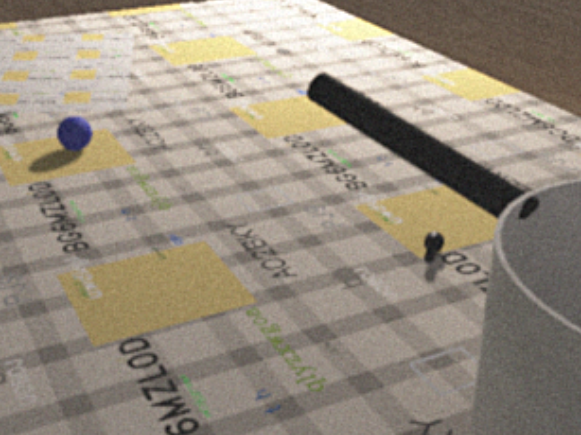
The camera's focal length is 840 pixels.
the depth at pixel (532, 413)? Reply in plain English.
Close to 407 mm.
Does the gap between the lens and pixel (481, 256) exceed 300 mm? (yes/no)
Yes
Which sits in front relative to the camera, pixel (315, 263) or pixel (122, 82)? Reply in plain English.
Pixel (315, 263), it seems.
